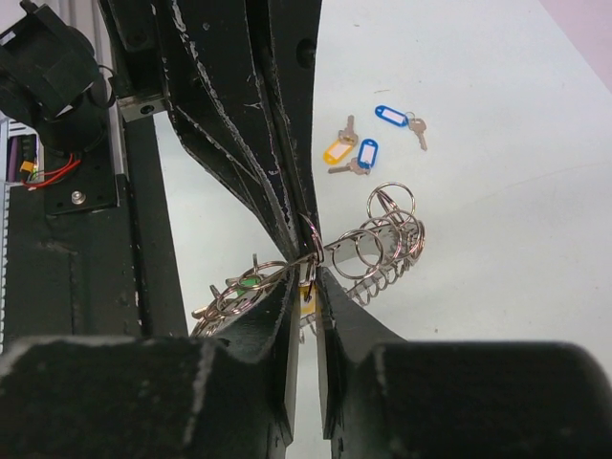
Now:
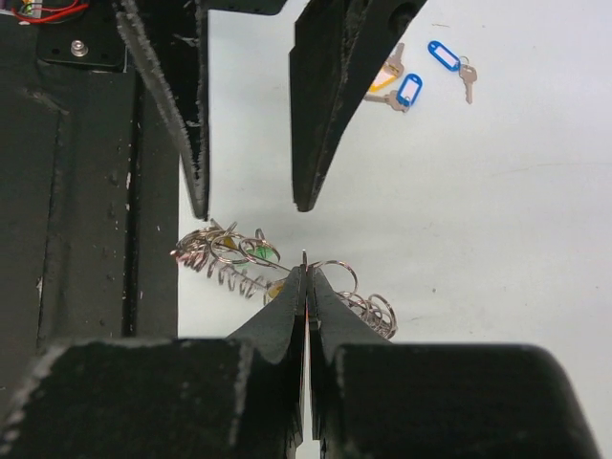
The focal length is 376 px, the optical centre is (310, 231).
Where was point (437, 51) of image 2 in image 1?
[384, 113]
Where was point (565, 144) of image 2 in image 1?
[524, 162]
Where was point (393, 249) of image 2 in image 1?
[387, 300]
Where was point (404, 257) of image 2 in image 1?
[399, 306]
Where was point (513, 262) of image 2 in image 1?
[506, 284]
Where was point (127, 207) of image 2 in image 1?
[139, 322]
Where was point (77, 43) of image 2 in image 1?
[76, 193]
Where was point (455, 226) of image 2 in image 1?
[441, 264]
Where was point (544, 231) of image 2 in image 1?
[528, 247]
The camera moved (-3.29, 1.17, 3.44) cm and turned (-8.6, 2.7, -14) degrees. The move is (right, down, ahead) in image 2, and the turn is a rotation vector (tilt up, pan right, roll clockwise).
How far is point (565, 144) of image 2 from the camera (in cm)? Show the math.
Same point in image 1: (524, 162)
Lens distortion: small
With the camera's turn undone = (524, 162) rotated by (8.6, -2.7, 14) degrees = (524, 158)
Parallax in x = 524 - 565 = -41 px
Pixels from centre = 524 - 310 = 214 px
Depth = (focal length · move right - pixels from centre · move ahead) / parallax = (376 · (-3.29) - 214 · 3.44) / (-41) = (-1237.04 - 736.16) / (-41) = -1973.2 / (-41) = 48.1 cm
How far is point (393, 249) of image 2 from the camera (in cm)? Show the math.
Same point in image 1: (387, 300)
Lens distortion: small
With the camera's turn undone = (387, 300) rotated by (8.6, -2.7, 14) degrees = (356, 257)
Parallax in x = 356 - 393 = -37 px
Pixels from centre = 356 - 310 = 46 px
Depth = (focal length · move right - pixels from centre · move ahead) / parallax = (376 · (-3.29) - 46 · 3.44) / (-37) = (-1237.04 - 158.24) / (-37) = -1395.28 / (-37) = 37.7 cm
